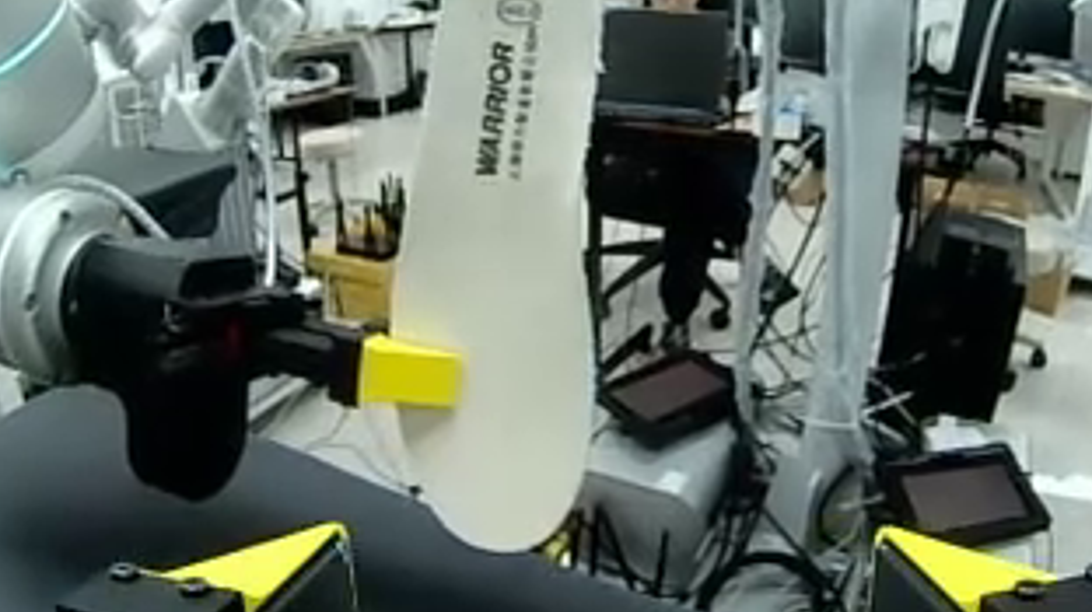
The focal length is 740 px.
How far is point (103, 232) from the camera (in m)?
0.29
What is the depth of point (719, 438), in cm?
127.0
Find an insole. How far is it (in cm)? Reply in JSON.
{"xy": [488, 281], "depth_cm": 28.5}
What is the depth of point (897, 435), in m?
1.22
